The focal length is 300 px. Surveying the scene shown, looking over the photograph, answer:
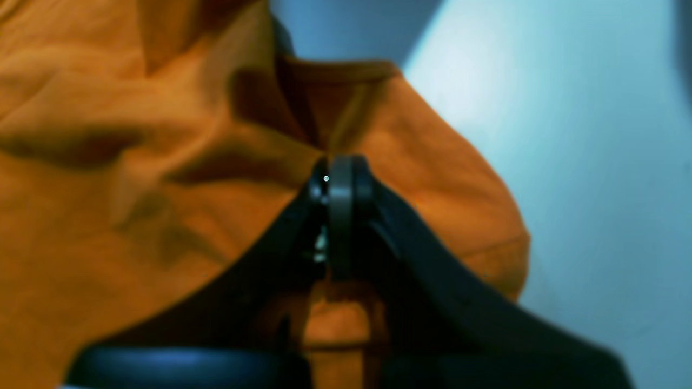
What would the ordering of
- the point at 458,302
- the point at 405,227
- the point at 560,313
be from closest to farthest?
1. the point at 458,302
2. the point at 405,227
3. the point at 560,313

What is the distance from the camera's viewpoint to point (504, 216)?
0.11 meters

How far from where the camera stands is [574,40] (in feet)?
0.42

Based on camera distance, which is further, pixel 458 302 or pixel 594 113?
pixel 594 113

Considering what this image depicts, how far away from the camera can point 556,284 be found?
0.386ft

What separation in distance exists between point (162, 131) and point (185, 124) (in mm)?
12

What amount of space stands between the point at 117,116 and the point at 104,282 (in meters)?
0.08

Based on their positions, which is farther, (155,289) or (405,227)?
(155,289)

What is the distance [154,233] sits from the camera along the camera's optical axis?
134mm

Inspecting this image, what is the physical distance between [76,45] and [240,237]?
0.15 m

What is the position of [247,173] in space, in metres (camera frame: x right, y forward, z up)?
(-0.044, 0.132, 0.010)

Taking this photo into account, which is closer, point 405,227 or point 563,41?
point 405,227

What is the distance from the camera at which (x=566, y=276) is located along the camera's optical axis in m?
0.12

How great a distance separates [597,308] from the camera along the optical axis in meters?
0.12

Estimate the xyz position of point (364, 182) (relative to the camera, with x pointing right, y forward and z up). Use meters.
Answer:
(0.005, 0.091, 0.004)

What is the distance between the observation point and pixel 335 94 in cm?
13.0

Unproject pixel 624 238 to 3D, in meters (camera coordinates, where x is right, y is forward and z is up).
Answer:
(0.110, 0.117, -0.017)

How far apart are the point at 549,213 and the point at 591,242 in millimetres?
19

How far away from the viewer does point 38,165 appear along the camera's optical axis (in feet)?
0.48

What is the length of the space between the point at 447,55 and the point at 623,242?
0.11 meters

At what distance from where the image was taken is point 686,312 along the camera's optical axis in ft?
0.36

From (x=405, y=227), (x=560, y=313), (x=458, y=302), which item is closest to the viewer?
(x=458, y=302)

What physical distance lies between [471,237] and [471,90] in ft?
0.22
